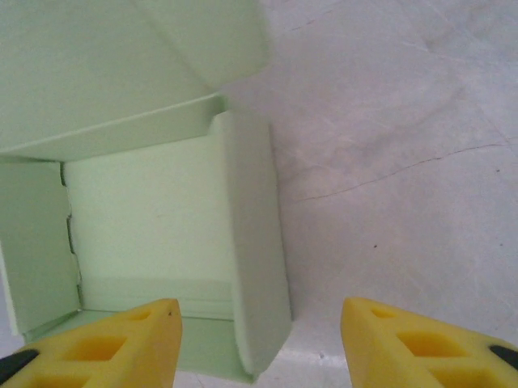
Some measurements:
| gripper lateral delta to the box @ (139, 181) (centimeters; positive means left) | 6.9 |
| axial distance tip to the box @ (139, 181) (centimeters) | 10.2 |
